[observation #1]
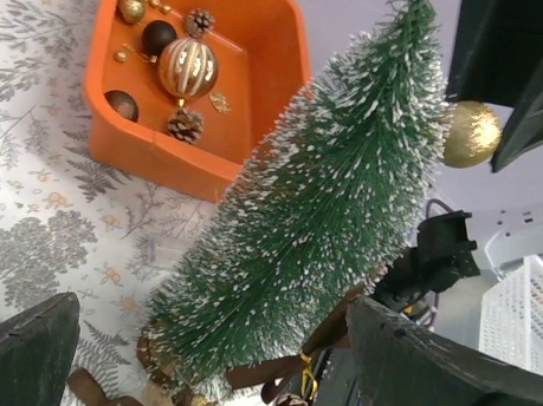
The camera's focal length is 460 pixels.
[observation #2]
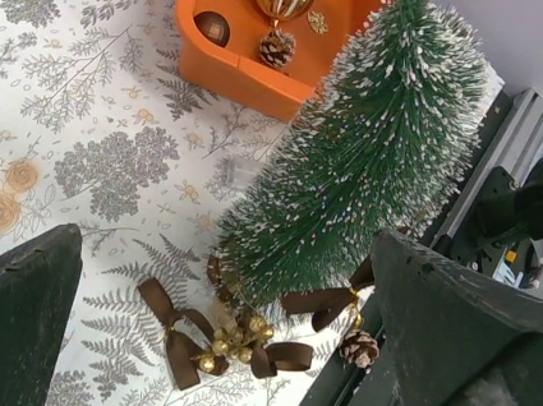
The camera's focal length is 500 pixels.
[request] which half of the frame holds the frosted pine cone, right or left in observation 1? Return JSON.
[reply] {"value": "left"}
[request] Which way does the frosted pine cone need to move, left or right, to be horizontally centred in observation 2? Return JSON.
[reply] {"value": "left"}
